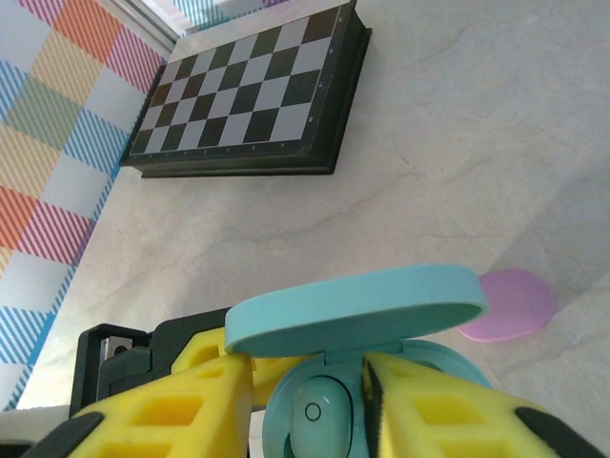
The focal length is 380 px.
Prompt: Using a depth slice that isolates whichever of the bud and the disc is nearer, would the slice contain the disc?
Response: no

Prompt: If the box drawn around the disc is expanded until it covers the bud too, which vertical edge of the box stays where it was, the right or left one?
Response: right

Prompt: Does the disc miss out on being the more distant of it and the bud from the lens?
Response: no

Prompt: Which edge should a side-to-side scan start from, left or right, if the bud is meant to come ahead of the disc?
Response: left

